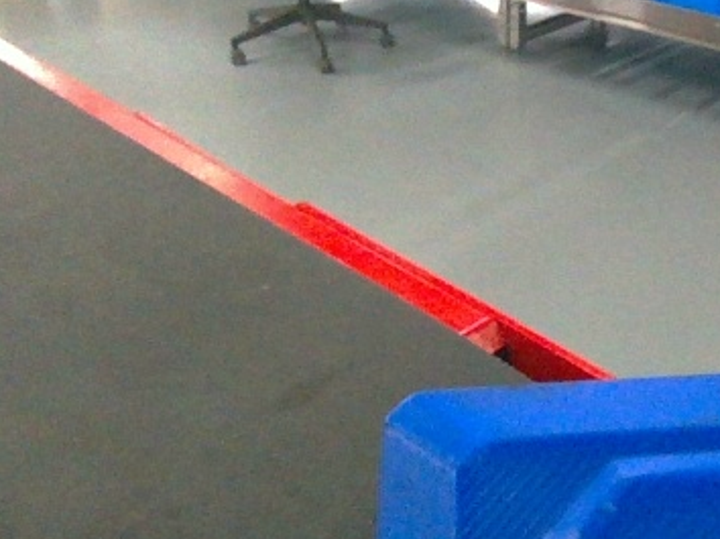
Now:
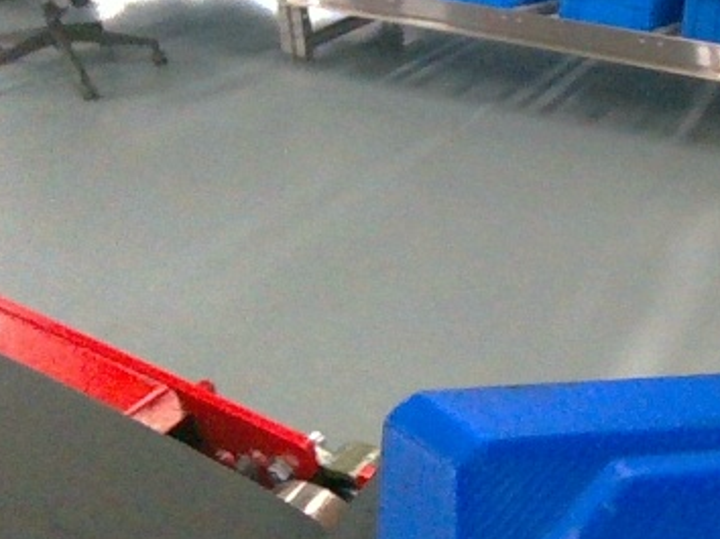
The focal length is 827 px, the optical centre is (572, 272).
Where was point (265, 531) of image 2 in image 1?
hidden
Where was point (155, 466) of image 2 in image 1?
[494, 383]
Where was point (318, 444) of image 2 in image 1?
hidden
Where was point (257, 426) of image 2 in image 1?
[573, 363]
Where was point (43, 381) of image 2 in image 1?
[392, 299]
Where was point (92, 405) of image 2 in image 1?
[434, 325]
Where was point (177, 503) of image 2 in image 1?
hidden
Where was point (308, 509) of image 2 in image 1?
hidden
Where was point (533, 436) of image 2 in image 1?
on the gripper
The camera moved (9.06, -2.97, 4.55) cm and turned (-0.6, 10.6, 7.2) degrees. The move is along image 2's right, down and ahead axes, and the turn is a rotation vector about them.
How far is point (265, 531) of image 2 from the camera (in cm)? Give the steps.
Same point in image 1: hidden, so can't triangulate
Estimated depth ≈ 40.6 cm
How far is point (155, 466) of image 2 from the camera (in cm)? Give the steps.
Same point in image 1: (494, 383)
Lens distortion: small
Corrected for the turn = (494, 383) rotated by (0.6, -10.6, -7.2) degrees = (350, 397)
Disparity in x = 350 - 155 = 195 px
Pixels from centre = 350 - 572 = -222 px
Depth = (focal length * move right - pixels from centre * move ahead) / disparity = (827 * 9.06 - (-222) * 4.55) / 195 = (7492.62 - (-1010.1)) / 195 = 8502.72 / 195 = 43.6 cm
